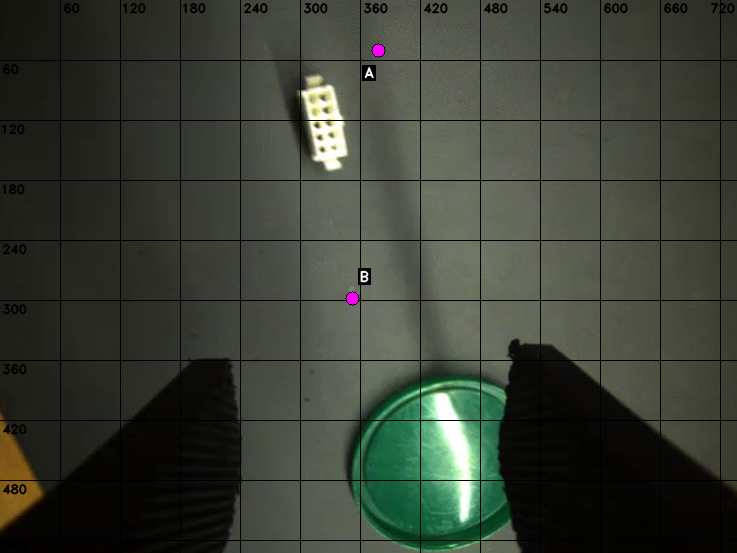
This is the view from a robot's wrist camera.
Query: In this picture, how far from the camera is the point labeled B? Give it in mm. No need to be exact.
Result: roughly 279 mm
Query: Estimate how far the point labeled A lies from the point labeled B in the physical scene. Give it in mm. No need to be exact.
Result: roughly 85 mm
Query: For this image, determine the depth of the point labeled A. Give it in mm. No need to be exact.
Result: roughly 257 mm
